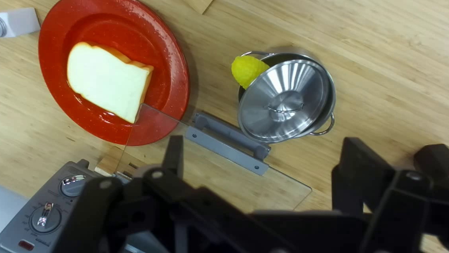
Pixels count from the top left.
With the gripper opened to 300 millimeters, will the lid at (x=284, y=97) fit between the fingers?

Yes

